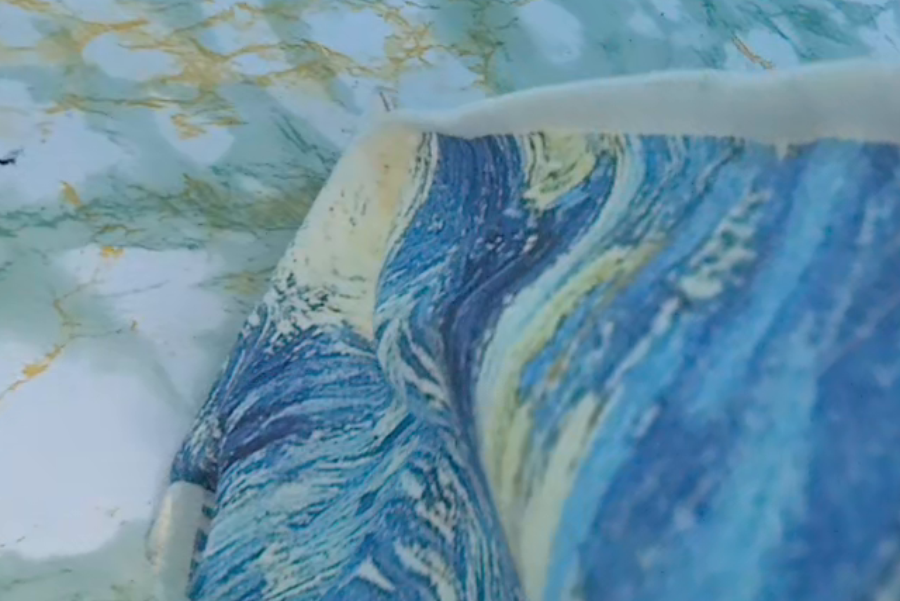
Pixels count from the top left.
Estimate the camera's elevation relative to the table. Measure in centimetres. About 32.6 cm
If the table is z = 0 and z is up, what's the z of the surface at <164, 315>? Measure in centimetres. About 0.0 cm
